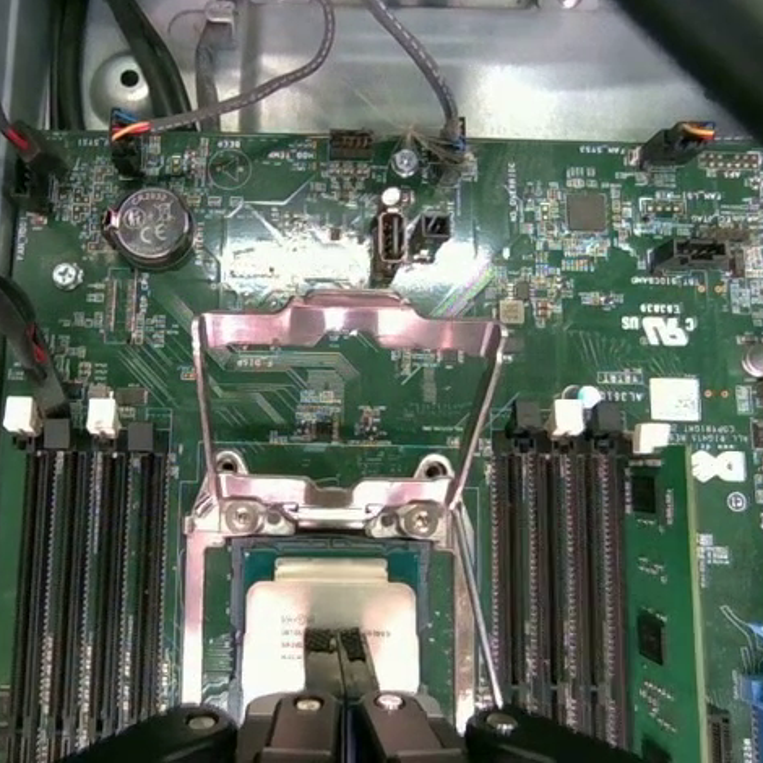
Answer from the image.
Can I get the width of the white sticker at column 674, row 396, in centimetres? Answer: approximately 1.4 centimetres
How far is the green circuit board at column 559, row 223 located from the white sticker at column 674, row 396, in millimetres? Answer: approximately 58 millimetres
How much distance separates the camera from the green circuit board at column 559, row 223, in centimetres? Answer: approximately 18.3 centimetres
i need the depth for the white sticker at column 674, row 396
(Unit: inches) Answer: approximately 6.9 inches
